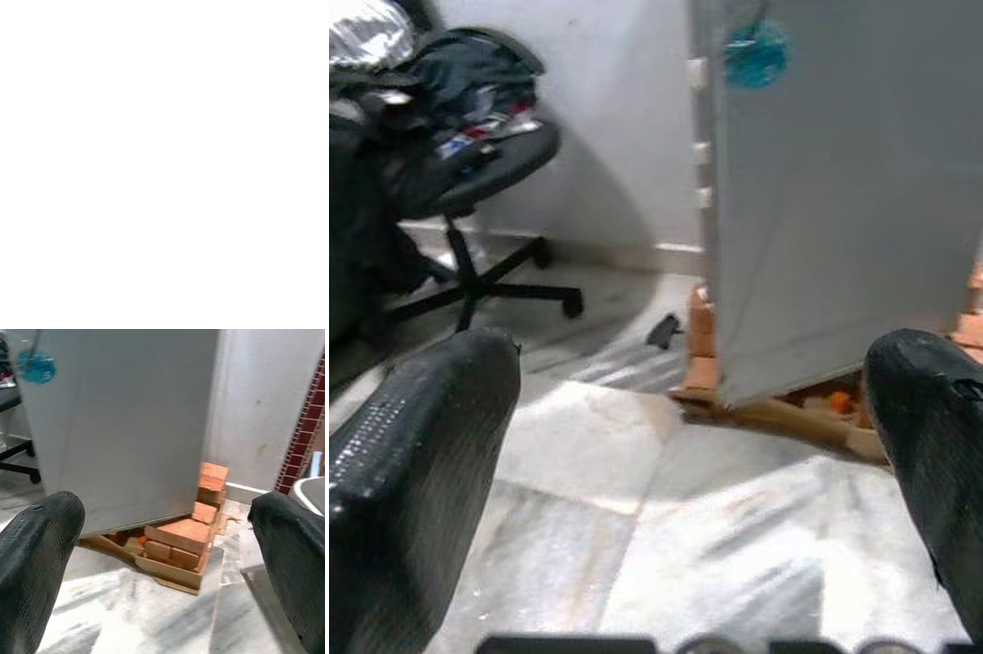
- measured depth of point (294, 428): 105.3 centimeters
- Distance (point (34, 362), point (26, 550)): 56.1 centimeters
- camera-nearest of point (26, 550) and point (233, 607): point (26, 550)
- depth of point (34, 362): 50.8 centimeters
- farther item, point (224, 507) vs point (256, 530): point (224, 507)
- point (256, 530)–point (294, 428) distance: 108.5 centimeters
- camera range to point (264, 542): 9.5 centimeters
- 3D dist point (224, 507) to point (264, 542): 118.7 centimeters
